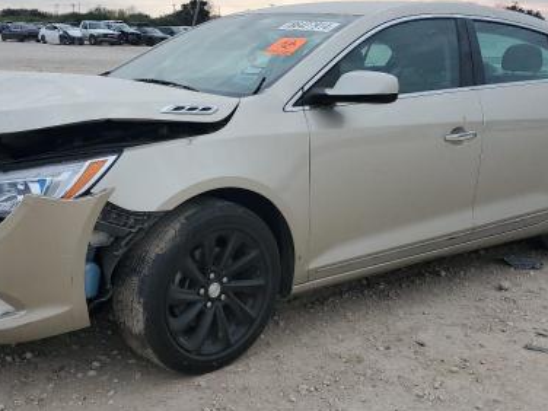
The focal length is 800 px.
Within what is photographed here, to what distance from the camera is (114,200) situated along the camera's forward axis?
3.18 metres

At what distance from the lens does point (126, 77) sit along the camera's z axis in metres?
4.45

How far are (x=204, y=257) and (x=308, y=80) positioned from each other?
1.00 meters

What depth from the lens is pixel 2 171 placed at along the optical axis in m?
3.12

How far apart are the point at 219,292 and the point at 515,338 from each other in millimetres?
1653

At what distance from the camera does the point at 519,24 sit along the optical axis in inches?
197

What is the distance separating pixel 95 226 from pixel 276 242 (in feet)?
2.97

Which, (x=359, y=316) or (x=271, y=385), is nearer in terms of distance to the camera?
(x=271, y=385)

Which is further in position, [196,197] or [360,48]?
[360,48]

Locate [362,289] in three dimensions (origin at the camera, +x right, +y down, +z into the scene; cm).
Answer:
(52, 49, 475)

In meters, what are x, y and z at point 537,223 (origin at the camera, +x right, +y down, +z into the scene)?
(1.64, 0.11, 5.07)

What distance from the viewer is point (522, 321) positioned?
4.43 m

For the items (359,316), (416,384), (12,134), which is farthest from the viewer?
(359,316)

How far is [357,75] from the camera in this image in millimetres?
3675

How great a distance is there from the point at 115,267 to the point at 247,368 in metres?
0.82

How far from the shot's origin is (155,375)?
360 centimetres

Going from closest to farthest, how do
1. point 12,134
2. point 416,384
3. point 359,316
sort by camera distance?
point 12,134
point 416,384
point 359,316

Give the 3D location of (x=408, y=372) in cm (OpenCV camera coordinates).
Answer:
(62, 77, 376)

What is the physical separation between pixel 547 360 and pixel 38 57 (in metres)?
27.4

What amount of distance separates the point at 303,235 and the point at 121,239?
36.8 inches

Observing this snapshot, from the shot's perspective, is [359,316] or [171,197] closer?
[171,197]

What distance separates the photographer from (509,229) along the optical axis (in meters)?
4.90

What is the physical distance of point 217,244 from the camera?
138 inches
